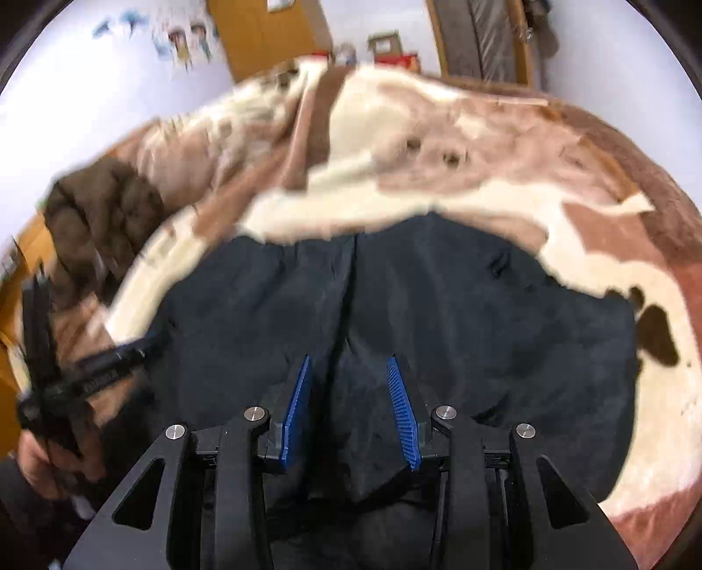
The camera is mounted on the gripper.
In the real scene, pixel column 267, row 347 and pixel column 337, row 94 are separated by 0.552 meters, point to point.
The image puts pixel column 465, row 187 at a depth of 0.361 meters.
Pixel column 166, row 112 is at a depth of 1.144 meters.
